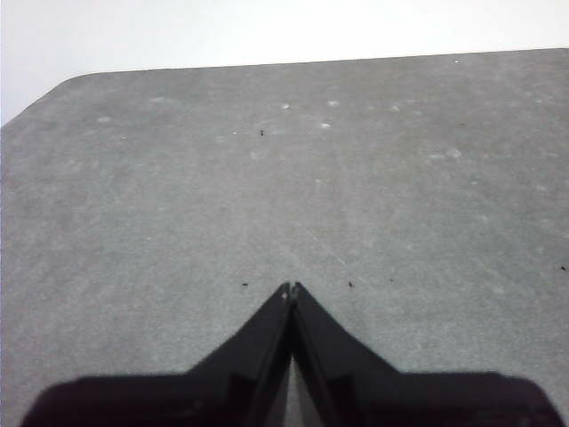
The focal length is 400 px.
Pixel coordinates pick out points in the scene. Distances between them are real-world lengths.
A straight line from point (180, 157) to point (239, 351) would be 0.381 m long.
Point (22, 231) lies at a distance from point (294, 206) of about 0.234 m.
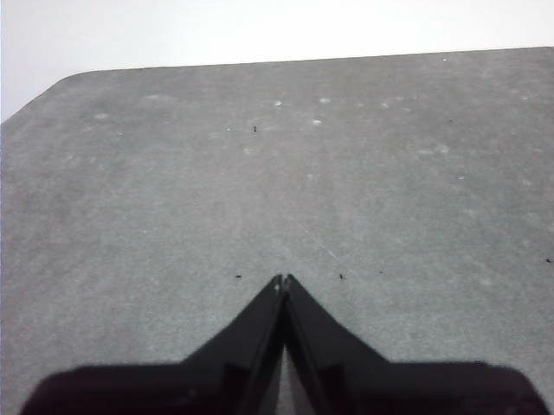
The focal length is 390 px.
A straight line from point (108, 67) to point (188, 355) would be 0.637 m long.
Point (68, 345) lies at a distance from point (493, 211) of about 0.331 m.
